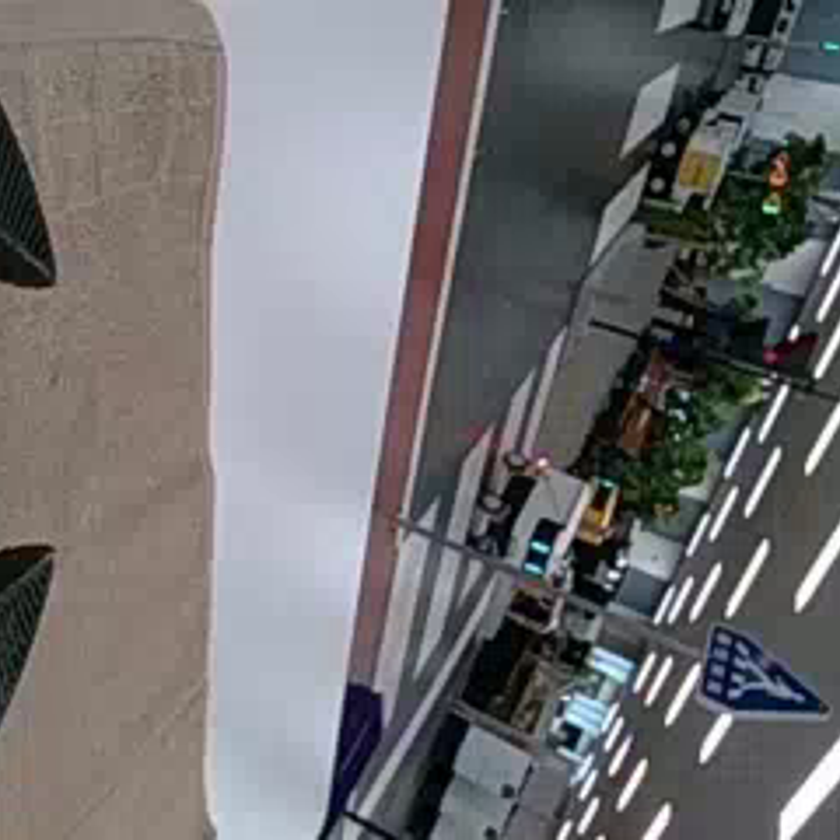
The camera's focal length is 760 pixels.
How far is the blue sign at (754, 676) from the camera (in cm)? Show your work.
True size ≈ 42.1 cm
Edges: (704, 666), (807, 687)
Apparent size = sqrt((807 - 704)^2 + (687 - 666)^2) = 105 px
Depth = focal length * true size / apparent size = 760 * 42.1 / 105 = 304.7 cm
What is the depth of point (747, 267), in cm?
825.5
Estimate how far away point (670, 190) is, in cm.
781.1
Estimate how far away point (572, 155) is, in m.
4.547
